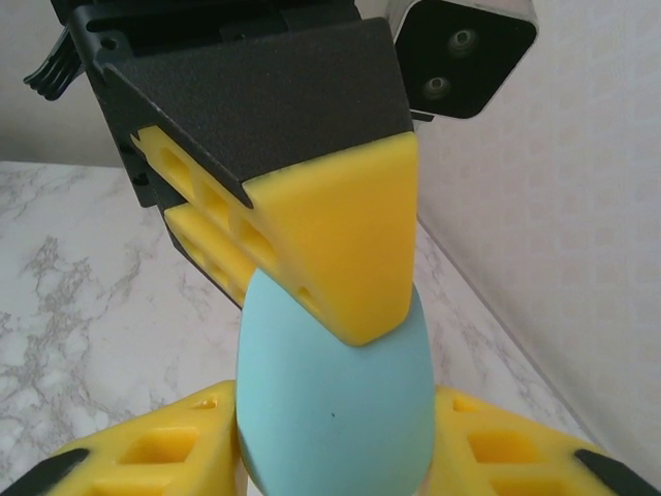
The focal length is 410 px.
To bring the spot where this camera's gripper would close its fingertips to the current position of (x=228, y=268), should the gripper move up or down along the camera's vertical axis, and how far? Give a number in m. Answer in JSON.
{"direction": "up", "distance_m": 0.031}

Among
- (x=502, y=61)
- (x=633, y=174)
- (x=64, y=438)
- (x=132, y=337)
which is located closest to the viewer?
(x=502, y=61)

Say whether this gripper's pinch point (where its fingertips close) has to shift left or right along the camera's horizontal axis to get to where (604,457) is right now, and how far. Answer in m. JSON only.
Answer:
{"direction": "right", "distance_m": 0.042}

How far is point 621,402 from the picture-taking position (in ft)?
1.659

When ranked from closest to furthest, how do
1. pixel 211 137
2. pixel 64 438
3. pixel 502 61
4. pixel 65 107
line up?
pixel 211 137
pixel 502 61
pixel 64 438
pixel 65 107

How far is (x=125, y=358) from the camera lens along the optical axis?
1.318ft

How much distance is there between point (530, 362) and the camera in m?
0.602

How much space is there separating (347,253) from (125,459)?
0.156ft

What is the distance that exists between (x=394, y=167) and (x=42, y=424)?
399 mm

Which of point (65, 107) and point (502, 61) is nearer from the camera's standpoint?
point (502, 61)

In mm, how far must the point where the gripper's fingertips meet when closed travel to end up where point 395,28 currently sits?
108

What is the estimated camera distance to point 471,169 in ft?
2.323

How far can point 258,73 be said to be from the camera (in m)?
0.073

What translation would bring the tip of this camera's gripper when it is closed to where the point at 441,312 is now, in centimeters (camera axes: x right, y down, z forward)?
(16.4, 5.6, 51.2)

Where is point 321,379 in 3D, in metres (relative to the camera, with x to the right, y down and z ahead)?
(-0.002, 0.024, 0.077)

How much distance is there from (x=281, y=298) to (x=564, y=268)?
58.5cm

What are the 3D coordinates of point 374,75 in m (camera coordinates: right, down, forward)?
(0.008, -0.034, 0.078)

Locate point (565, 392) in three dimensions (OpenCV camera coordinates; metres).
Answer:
(0.332, 0.199, 0.571)

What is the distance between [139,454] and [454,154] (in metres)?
0.754

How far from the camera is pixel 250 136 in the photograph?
0.068m

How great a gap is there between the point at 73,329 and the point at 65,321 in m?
0.013

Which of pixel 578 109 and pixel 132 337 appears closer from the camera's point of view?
pixel 132 337

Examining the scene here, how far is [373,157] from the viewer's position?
0.070 meters

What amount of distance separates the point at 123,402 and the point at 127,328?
0.279 feet

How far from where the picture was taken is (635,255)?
19.05 inches

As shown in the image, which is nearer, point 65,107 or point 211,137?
point 211,137

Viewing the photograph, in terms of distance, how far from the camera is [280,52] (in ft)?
0.247
